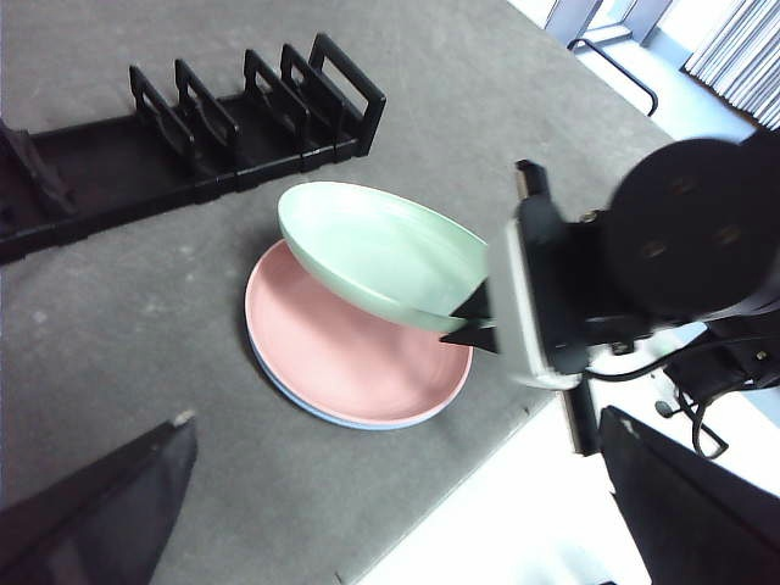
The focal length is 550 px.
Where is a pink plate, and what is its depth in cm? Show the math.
Location: (363, 368)
Edges: (246, 294), (442, 407)
Span in the image = sqrt((442 - 246)^2 + (407 - 294)^2) = 226 px
True span: about 18.4 cm
Depth = focal length * true span / span in the image = 550 * 18.4 / 226 = 44.8 cm
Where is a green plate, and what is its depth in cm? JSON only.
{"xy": [385, 252], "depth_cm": 46.4}
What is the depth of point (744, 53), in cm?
307.8
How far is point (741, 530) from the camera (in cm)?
7.7
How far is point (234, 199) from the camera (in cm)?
54.2
